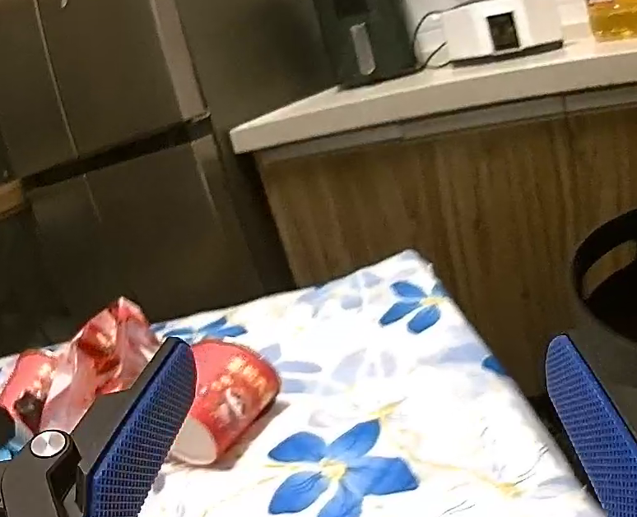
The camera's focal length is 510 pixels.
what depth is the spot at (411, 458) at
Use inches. I'd say 11.5 in.
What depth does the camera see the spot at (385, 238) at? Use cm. I'd estimate 96.7 cm.
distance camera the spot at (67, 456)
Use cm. Its depth is about 7.8 cm.
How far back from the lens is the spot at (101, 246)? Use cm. About 115.0 cm.
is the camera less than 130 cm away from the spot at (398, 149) Yep.
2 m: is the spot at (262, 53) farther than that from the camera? Nope.
